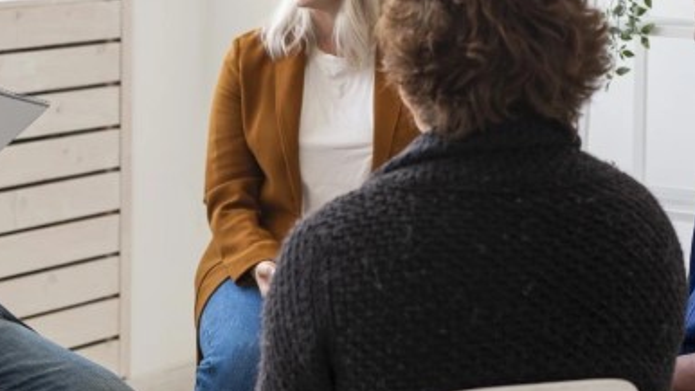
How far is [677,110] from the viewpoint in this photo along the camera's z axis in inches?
154

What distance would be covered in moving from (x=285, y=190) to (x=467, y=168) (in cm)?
141

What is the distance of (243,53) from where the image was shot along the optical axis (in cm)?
313

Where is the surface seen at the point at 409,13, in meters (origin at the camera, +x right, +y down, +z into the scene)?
(0.06, -0.17, 1.72)

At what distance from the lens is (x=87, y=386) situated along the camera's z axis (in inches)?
107

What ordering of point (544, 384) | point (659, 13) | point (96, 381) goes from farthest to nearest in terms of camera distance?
1. point (659, 13)
2. point (96, 381)
3. point (544, 384)

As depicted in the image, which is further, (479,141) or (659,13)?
(659,13)

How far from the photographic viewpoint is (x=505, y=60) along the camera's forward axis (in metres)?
1.70

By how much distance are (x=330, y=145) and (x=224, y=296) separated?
1.04 feet

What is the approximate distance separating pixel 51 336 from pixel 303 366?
2.46m

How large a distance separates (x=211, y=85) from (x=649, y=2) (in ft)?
4.19

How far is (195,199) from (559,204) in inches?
112

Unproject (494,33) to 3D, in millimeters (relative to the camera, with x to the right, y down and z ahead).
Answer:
(136, -151, 1701)

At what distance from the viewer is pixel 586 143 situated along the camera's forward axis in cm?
400

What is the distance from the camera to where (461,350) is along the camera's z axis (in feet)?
5.37

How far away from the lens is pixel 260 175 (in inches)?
123

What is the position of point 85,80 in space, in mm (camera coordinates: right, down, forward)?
(-592, -261, 4053)

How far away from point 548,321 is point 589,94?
0.82ft

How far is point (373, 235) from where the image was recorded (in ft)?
5.36

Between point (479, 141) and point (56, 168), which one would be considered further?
point (56, 168)

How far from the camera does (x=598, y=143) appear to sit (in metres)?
4.02

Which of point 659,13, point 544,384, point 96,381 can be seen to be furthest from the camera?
point 659,13

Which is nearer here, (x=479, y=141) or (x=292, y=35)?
(x=479, y=141)
